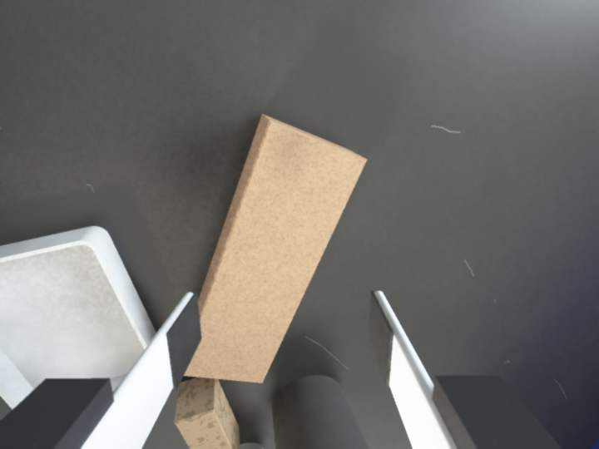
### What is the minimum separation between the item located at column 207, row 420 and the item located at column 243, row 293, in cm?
2.4

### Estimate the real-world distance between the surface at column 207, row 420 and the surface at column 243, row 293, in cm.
9.4

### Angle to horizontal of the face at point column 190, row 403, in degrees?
90

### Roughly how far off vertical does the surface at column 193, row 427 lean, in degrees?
90

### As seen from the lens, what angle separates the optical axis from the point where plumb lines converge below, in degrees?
27

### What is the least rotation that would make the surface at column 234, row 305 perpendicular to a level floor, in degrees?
90

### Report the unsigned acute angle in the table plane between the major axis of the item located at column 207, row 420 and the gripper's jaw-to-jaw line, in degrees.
80

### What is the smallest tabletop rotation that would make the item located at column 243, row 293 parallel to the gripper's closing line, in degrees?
67

